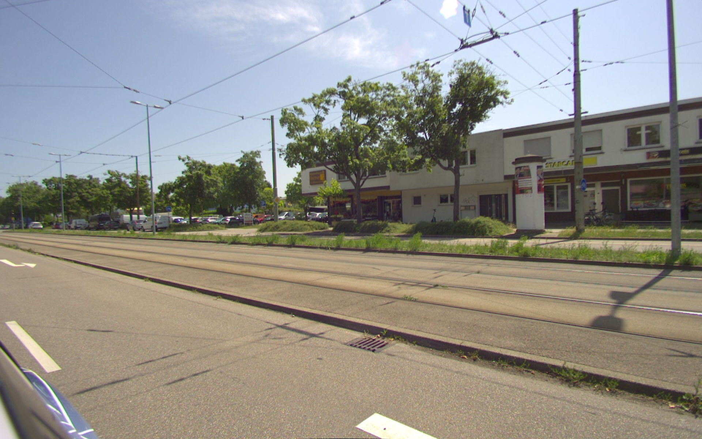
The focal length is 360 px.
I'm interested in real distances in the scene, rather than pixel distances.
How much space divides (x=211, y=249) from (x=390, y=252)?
968 cm

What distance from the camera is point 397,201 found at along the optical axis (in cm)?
3587

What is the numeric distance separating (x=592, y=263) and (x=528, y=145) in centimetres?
1933

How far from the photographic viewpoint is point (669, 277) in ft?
23.6

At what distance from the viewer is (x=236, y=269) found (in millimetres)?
10570

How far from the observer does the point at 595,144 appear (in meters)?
23.3

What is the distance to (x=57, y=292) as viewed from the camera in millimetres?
8362

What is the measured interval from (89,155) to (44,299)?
60.5 ft

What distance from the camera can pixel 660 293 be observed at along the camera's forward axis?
6.00 m

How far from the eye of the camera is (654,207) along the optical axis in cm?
2291

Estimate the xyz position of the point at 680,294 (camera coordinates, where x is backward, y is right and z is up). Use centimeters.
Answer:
(-581, 533, -118)

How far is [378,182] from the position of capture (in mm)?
34272

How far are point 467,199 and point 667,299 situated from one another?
25912 millimetres

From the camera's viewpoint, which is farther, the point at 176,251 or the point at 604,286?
the point at 176,251

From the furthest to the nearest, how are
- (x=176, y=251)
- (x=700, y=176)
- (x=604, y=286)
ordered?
(x=700, y=176), (x=176, y=251), (x=604, y=286)

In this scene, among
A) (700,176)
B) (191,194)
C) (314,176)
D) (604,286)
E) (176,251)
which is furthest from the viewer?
(191,194)

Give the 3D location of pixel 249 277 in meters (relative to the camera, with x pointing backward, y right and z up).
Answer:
(-9.20, -2.42, -1.45)

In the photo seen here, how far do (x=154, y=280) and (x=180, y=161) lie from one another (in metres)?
42.2

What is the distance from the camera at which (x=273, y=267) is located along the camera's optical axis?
423 inches

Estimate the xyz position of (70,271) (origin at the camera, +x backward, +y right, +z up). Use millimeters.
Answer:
(-11970, -9030, -1703)

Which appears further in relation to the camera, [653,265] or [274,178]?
[274,178]

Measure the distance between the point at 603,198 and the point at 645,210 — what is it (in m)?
2.56

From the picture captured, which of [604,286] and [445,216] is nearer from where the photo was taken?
[604,286]
